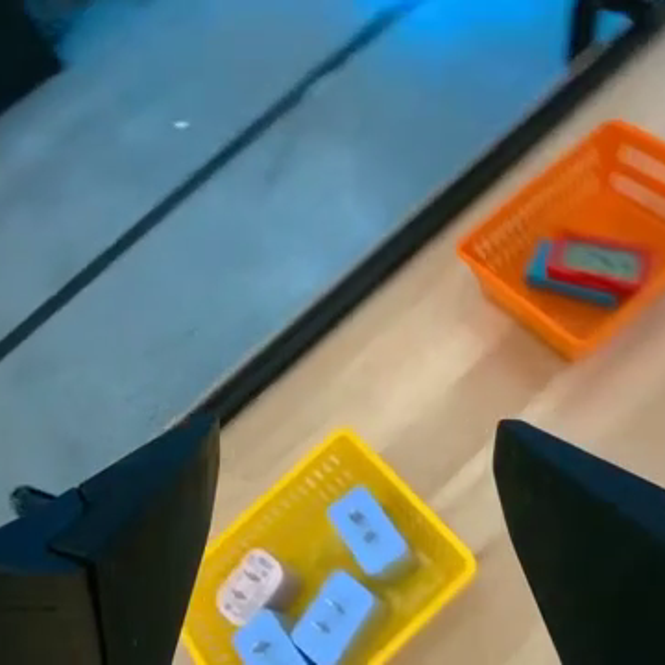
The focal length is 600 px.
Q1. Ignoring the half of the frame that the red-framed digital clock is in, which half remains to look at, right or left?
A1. left

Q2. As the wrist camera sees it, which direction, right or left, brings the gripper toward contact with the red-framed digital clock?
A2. right

